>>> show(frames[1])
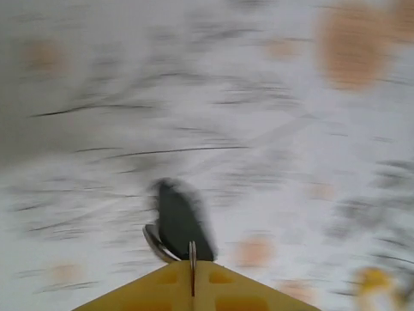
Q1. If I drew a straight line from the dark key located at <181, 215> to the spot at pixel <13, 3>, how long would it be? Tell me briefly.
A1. Estimated: 11.4 centimetres.

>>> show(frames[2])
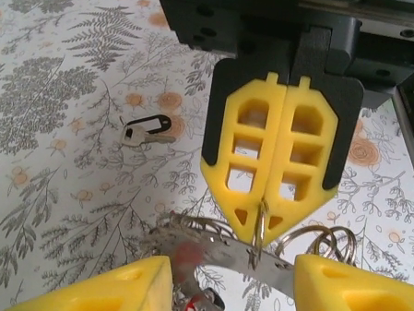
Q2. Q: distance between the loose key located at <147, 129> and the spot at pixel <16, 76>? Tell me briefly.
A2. Straight line: 18.0 centimetres.

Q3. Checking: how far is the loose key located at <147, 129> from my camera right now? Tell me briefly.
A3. I'd estimate 37.2 centimetres.

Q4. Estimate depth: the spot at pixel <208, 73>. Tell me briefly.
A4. Roughly 43.8 centimetres.

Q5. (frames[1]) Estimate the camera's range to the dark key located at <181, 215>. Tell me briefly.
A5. I'd say 15.7 centimetres.

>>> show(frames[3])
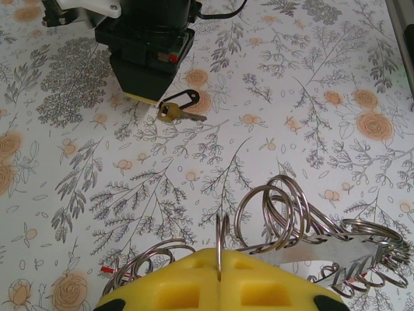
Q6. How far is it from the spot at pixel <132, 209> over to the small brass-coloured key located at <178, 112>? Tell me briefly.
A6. 11.9 centimetres

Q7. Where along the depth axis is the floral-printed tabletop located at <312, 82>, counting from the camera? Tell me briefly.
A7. It's roughly 36.6 centimetres from the lens.

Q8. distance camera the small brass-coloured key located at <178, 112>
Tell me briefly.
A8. Approximately 33.7 centimetres.

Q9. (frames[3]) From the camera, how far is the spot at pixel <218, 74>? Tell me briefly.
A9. Around 37.4 centimetres.

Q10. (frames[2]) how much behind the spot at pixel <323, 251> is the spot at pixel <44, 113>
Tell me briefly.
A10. Looks like 9.6 centimetres.

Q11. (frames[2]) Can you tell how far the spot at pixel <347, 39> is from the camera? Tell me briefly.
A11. That's 11.5 centimetres.

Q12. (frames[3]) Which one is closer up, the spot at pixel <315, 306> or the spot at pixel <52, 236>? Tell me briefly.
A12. Should be the spot at pixel <315, 306>.

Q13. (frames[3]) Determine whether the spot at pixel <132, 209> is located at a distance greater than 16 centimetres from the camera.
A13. Yes

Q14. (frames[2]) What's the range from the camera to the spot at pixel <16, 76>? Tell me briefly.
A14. Somewhere near 42.3 centimetres.

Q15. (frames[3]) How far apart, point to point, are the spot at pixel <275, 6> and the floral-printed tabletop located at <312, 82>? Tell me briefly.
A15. Straight line: 16.6 centimetres.

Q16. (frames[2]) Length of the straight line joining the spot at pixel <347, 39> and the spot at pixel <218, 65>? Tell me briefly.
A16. 4.4 centimetres or so.

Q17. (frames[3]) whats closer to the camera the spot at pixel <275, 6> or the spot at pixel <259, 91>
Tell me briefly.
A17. The spot at pixel <259, 91> is closest.

